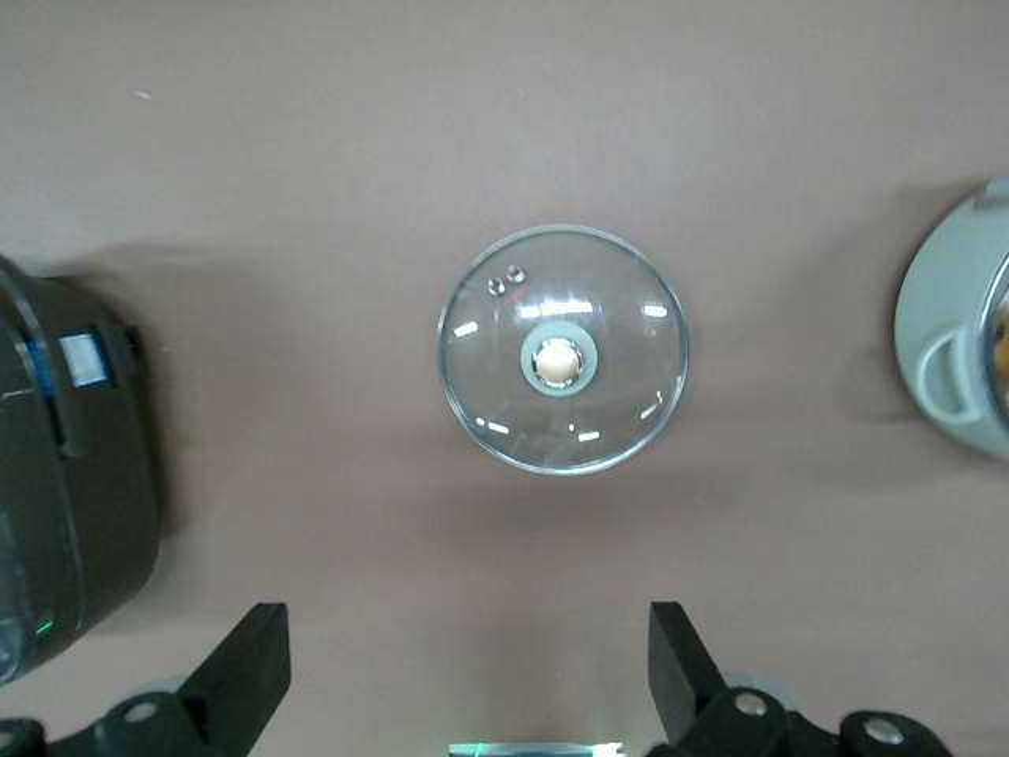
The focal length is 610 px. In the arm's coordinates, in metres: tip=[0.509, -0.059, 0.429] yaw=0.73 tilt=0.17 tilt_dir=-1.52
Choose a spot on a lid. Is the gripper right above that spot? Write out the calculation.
Lid: at (565, 347)
Where the gripper would land: (545, 357)
Offset right in the picture: about 0.017 m
Offset up in the picture: about 0.008 m
Picture right, in the arm's axes = (cos(yaw), sin(yaw)) = (cos(0.73), sin(0.73)) = (0.745, 0.667)
Picture up, in the arm's axes = (-sin(yaw), cos(yaw)) = (-0.667, 0.745)
Move = offset right * picture right + offset up * picture up = 0.017 * (0.745, 0.667) + 0.008 * (-0.667, 0.745) = (0.007, 0.017) m
Goal = tip + move = (0.509, -0.059) + (0.007, 0.017) = (0.516, -0.042) m
Length of the move = sqrt(0.007^2 + 0.017^2) = 0.018 m
Lined up (within 0.02 m)? 0.018 < 0.02, so yes
